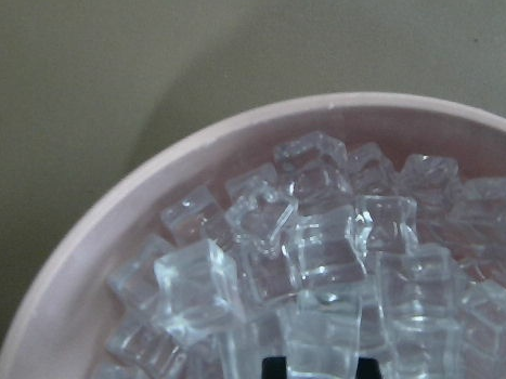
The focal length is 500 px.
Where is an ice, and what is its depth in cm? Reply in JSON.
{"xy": [199, 303], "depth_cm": 16.2}
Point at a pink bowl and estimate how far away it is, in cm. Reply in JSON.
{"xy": [66, 314], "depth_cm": 15.7}
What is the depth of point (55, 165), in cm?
22.2
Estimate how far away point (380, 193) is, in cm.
17.9
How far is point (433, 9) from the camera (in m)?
0.23
